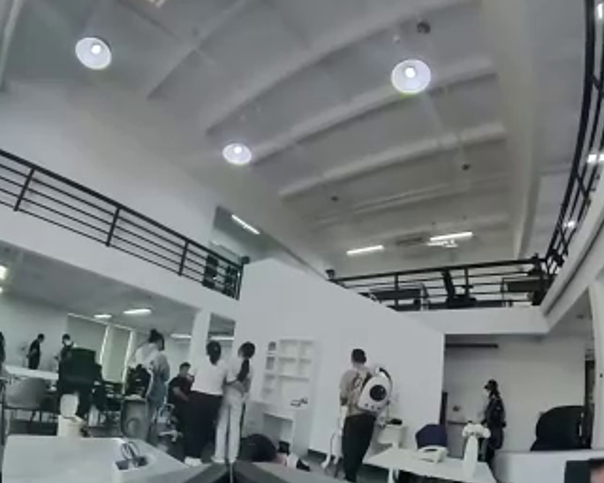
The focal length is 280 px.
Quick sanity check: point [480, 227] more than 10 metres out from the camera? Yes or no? no
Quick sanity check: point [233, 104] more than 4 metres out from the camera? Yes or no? yes
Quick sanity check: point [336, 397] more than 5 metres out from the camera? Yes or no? no
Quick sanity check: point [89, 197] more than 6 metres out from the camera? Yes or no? no
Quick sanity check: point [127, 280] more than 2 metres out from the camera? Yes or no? yes
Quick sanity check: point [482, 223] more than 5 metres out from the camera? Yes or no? yes
